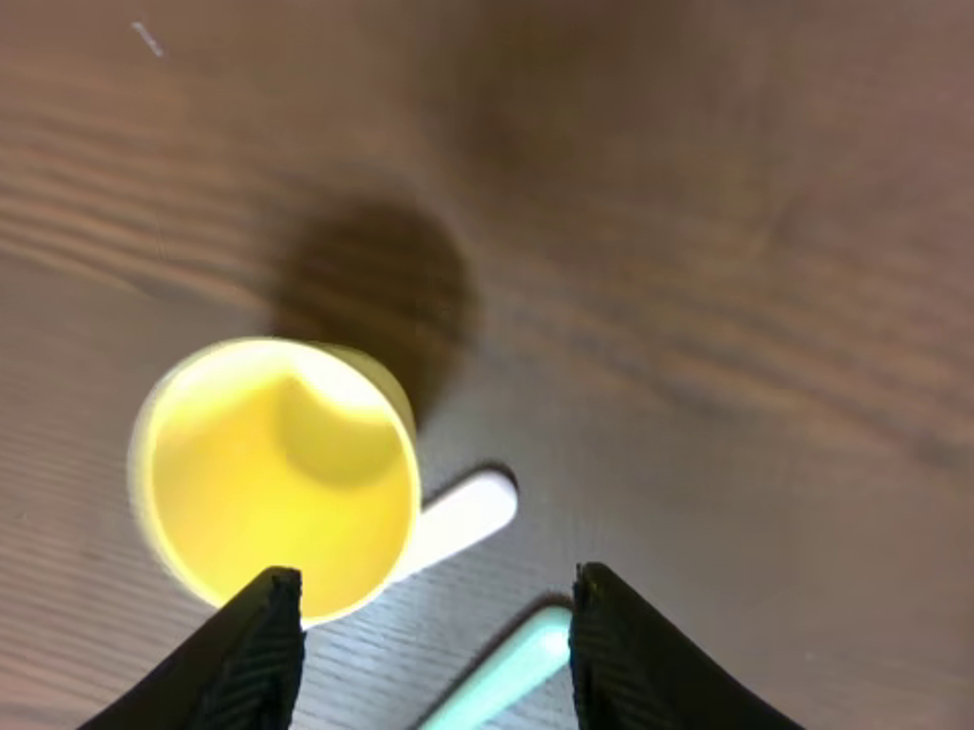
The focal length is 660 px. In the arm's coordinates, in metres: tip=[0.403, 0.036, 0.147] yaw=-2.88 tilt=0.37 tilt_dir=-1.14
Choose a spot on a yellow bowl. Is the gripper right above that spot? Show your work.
Yellow bowl: pixel (274, 473)
Spot straight below the gripper: (444, 418)
Error right in the picture: about -0.061 m
Error up in the picture: about -0.020 m
Picture right, in the arm's axes = (cos(yaw), sin(yaw)) = (cos(-2.88), sin(-2.88)) = (-0.966, -0.259)
Picture up, in the arm's axes = (-sin(yaw), cos(yaw)) = (0.259, -0.966)
Move = error right * picture right + error up * picture up = -0.061 * (-0.966, -0.259) + (-0.020) * (0.259, -0.966) = (0.054, 0.035) m
Target = tip + move = (0.403, 0.036) + (0.054, 0.035) = (0.457, 0.071) m
Length of the move = sqrt(0.054^2 + 0.035^2) = 0.064 m
Lined up (within 0.02 m)? 0.064 >= 0.02, so no
